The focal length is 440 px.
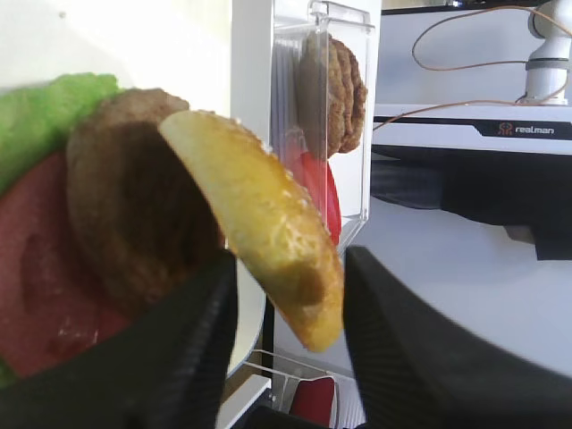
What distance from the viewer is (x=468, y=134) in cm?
103.2

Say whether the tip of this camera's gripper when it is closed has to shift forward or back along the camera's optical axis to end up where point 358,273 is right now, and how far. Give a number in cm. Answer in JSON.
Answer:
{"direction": "back", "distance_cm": 2.0}

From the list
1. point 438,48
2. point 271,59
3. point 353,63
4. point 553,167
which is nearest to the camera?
point 271,59

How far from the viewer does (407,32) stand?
1.213 metres

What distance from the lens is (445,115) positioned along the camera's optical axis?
104.8 cm

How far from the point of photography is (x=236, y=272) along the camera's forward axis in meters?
0.112

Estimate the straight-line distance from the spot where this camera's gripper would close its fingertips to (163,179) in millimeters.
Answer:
61

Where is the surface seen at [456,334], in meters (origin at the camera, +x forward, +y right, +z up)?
(0.074, 0.029, -0.024)

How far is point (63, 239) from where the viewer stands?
0.130 meters

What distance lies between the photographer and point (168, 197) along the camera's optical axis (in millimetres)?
153

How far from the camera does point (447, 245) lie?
1484mm

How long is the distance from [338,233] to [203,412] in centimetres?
28.7

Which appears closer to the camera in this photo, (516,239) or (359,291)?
(359,291)

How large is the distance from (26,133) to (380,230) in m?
1.521

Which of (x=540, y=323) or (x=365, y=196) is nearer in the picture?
(x=365, y=196)

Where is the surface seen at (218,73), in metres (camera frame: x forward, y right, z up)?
(0.256, -0.040, 0.070)

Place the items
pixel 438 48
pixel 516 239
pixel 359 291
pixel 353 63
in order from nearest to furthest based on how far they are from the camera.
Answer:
pixel 359 291
pixel 353 63
pixel 438 48
pixel 516 239

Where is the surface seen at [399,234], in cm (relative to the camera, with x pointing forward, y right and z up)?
(155.1, 39.9, -14.3)

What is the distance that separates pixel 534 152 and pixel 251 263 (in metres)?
1.041

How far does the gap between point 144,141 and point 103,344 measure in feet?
0.270

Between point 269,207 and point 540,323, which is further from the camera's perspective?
point 540,323

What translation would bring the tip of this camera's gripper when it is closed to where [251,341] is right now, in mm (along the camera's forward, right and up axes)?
(173, -25, -71)

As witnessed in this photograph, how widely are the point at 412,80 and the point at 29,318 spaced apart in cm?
124.4

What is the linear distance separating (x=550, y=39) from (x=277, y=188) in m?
1.049

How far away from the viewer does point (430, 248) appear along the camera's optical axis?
1514 millimetres

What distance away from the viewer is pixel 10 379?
0.130 m

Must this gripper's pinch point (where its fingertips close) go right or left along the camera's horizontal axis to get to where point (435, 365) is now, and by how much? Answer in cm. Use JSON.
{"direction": "right", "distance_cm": 2.0}
